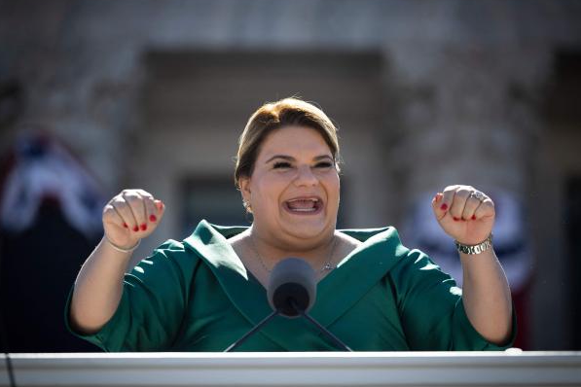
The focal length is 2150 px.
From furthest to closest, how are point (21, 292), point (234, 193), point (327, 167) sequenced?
point (234, 193) → point (21, 292) → point (327, 167)

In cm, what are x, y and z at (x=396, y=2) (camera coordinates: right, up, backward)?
(77, 140, -1571)

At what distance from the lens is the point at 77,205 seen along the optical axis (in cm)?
1469

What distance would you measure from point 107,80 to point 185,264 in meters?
10.0

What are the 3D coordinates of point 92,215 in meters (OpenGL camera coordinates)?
(-1.33, -0.15, -14.54)

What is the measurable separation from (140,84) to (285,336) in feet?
35.7

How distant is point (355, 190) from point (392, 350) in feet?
42.9

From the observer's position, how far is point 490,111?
589 inches

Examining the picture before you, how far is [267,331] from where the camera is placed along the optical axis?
15.6ft

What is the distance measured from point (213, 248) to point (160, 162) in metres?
12.9

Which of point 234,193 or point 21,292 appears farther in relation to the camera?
point 234,193

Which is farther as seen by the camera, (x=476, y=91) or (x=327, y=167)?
(x=476, y=91)

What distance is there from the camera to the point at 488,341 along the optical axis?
4.57m

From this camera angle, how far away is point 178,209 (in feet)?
59.1

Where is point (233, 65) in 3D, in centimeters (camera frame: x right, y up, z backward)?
(-45, 100, -1678)

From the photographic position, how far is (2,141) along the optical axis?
48.8ft

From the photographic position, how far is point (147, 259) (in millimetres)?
5121

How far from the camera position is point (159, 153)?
18.2 m

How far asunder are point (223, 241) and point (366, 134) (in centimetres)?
1273

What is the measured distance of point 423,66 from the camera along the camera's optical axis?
596 inches

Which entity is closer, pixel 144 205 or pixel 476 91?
pixel 144 205

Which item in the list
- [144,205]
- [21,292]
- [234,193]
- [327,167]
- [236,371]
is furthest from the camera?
[234,193]

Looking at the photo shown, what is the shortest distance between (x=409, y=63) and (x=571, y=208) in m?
3.22
